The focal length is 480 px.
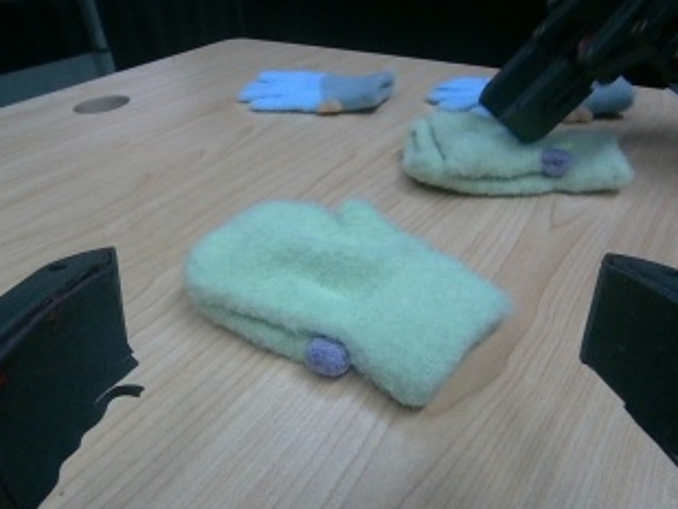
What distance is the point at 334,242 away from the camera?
0.192 meters

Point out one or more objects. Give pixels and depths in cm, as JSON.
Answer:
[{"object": "pale green mitten", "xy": [349, 286], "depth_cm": 17.4}]

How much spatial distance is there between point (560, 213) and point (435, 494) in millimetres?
165

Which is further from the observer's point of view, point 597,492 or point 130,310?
point 130,310

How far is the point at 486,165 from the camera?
0.815ft

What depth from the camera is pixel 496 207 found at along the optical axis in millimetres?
251

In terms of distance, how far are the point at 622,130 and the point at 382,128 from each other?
0.513 feet

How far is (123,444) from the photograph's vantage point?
0.143 meters

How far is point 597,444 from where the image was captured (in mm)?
143

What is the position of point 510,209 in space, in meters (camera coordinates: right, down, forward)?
(0.087, -0.023, 0.249)

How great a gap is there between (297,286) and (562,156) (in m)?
0.164

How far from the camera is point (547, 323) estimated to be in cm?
18.3

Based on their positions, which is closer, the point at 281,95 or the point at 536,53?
the point at 536,53

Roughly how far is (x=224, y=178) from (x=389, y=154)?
105 millimetres

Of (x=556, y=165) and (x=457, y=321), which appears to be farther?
(x=556, y=165)

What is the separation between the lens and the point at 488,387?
16.0 cm

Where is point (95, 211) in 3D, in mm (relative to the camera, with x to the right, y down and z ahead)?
(-138, -24, 260)

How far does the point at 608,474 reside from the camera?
135 millimetres
